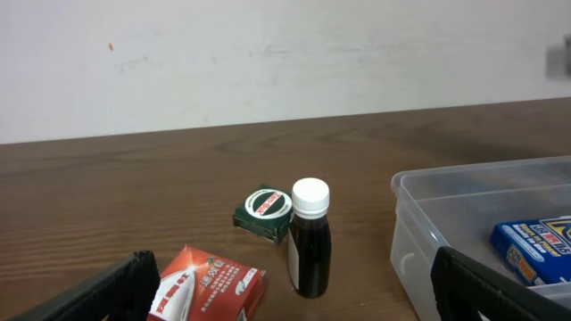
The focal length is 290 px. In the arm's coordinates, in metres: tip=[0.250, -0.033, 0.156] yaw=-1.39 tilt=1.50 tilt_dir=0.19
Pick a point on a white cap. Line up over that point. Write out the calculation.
White cap: at (310, 192)
Spot straight below the gripper: below the image
Offset right in the image ≈ 0.016 m
Offset up in the image ≈ 0.118 m
Image right, in the arm's axes = (cos(yaw), sin(yaw)) = (cos(-1.39), sin(-1.39)) = (0.180, -0.984)
Image up, in the arm's axes = (-sin(yaw), cos(yaw)) = (0.984, 0.180)
Move = offset right × image right + offset up × image up = 0.016 × (0.180, -0.984) + 0.118 × (0.984, 0.180) = (0.119, 0.005) m
New position = tip + move = (0.250, -0.033) + (0.119, 0.005) = (0.369, -0.028) m
Distance to move = √(0.119² + 0.005²) = 0.119 m
Lined up already (within 0.02 m)? 0.119 ≥ 0.02, so no
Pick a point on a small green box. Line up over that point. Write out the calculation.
Small green box: at (262, 214)
Spot straight below the gripper: below the image
Offset right in the image ≈ -0.030 m
Offset up in the image ≈ 0.193 m
Image right, in the arm's axes = (cos(yaw), sin(yaw)) = (cos(-1.39), sin(-1.39)) = (0.180, -0.984)
Image up, in the arm's axes = (-sin(yaw), cos(yaw)) = (0.984, 0.180)
Move = offset right × image right + offset up × image up = -0.030 × (0.180, -0.984) + 0.193 × (0.984, 0.180) = (0.185, 0.064) m
New position = tip + move = (0.250, -0.033) + (0.185, 0.064) = (0.435, 0.031) m
Distance to move = √(0.185² + 0.064²) = 0.196 m
Lined up already (within 0.02 m)? 0.196 ≥ 0.02, so no
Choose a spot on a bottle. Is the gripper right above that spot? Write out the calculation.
Bottle: at (310, 235)
Spot straight below the gripper: below the image
Offset right in the image ≈ 0.018 m
Offset up in the image ≈ 0.108 m
Image right, in the arm's axes = (cos(yaw), sin(yaw)) = (cos(-1.39), sin(-1.39)) = (0.180, -0.984)
Image up, in the arm's axes = (-sin(yaw), cos(yaw)) = (0.984, 0.180)
Move = offset right × image right + offset up × image up = 0.018 × (0.180, -0.984) + 0.108 × (0.984, 0.180) = (0.110, 0.002) m
New position = tip + move = (0.250, -0.033) + (0.110, 0.002) = (0.360, -0.031) m
Distance to move = √(0.110² + 0.002²) = 0.110 m
Lined up (within 0.02 m)? 0.110 ≥ 0.02, so no
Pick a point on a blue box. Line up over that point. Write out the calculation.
Blue box: at (530, 242)
Spot straight below the gripper: below the image
Offset right in the image ≈ 0.231 m
Offset up in the image ≈ 0.133 m
Image right, in the arm's axes = (cos(yaw), sin(yaw)) = (cos(-1.39), sin(-1.39)) = (0.180, -0.984)
Image up, in the arm's axes = (-sin(yaw), cos(yaw)) = (0.984, 0.180)
Move = offset right × image right + offset up × image up = 0.231 × (0.180, -0.984) + 0.133 × (0.984, 0.180) = (0.172, -0.203) m
New position = tip + move = (0.250, -0.033) + (0.172, -0.203) = (0.422, -0.236) m
Distance to move = √(0.172² + (-0.203)²) = 0.266 m
Lined up already (within 0.02 m)? 0.266 ≥ 0.02, so no
